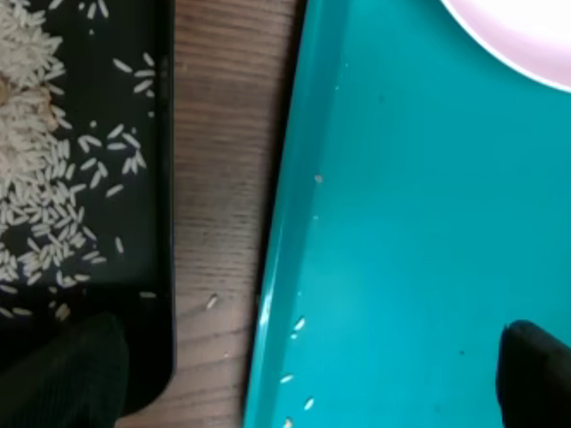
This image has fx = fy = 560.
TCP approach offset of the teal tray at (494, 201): 125 millimeters
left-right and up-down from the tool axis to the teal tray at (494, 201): right by 74 millimeters; down by 49 millimeters
